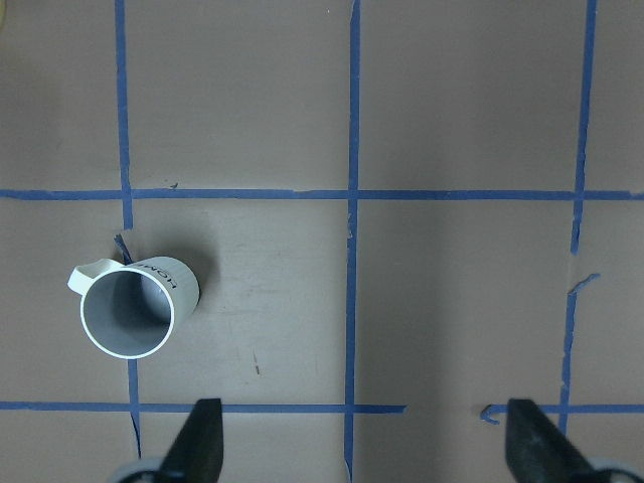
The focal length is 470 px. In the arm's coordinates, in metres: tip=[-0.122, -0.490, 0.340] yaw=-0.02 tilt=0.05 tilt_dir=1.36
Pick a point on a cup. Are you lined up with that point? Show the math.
Cup: at (135, 304)
Where the gripper would land: (336, 276)
Gap right in the image ≈ -0.216 m
Gap up in the image ≈ -0.024 m
Image right, in the arm's axes = (cos(yaw), sin(yaw)) = (cos(-0.02), sin(-0.02)) = (1.000, -0.020)
Image up, in the arm's axes = (-sin(yaw), cos(yaw)) = (0.020, 1.000)
Move = gap right · image right + gap up · image up = -0.216 · (1.000, -0.020) + (-0.024) · (0.020, 1.000) = (-0.216, -0.020) m
New position = tip + move = (-0.122, -0.490) + (-0.216, -0.020) = (-0.338, -0.510) m
Length of the move = √((-0.216)² + (-0.020)²) = 0.217 m
Lined up (within 0.02 m)? 0.217 ≥ 0.02, so no
